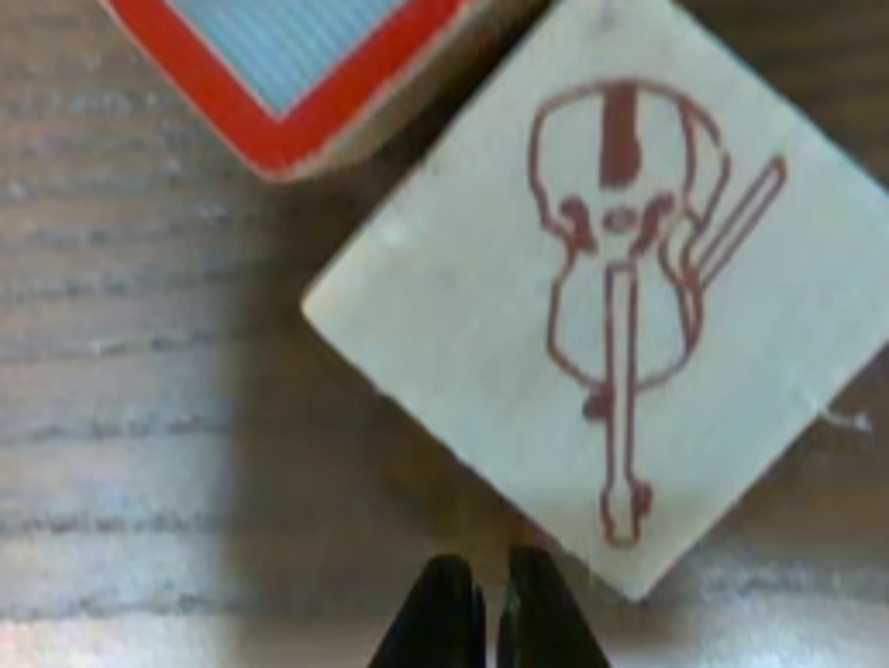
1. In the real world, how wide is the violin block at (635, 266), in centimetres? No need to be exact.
3 cm.
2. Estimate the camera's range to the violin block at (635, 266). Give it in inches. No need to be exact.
3 in.
